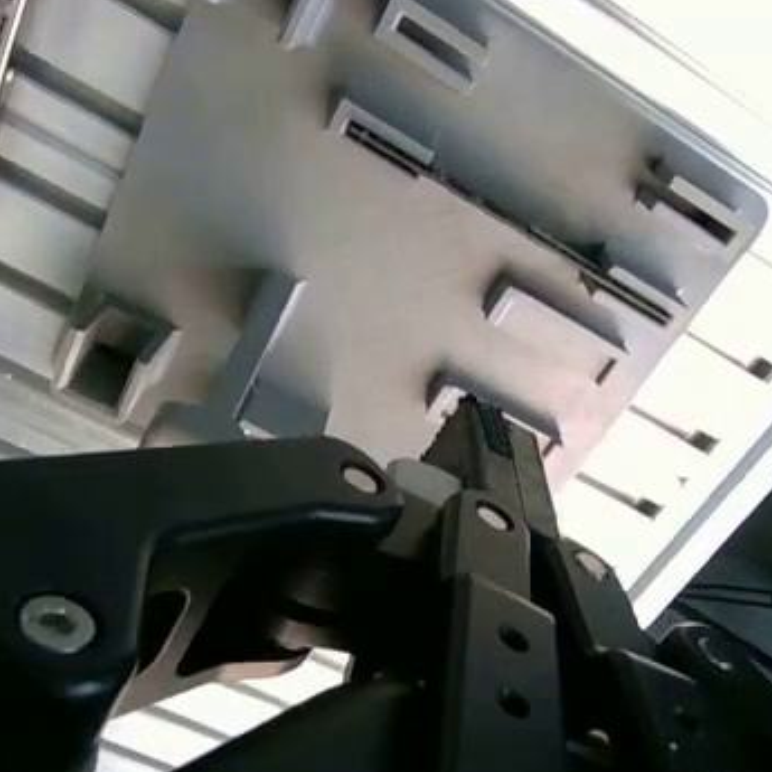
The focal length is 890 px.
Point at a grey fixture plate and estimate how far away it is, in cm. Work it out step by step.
Pixel: (535, 222)
Endpoints: (126, 174), (726, 271)
Apparent span = sqrt((726 - 126)^2 + (271 - 174)^2) = 608 px
Physical span ≈ 23.2 cm
Distance = focal length * physical span / apparent span = 890 * 23.2 / 608 = 34.0 cm
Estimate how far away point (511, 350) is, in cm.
36.1
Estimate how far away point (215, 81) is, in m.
0.311
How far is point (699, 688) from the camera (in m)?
0.105
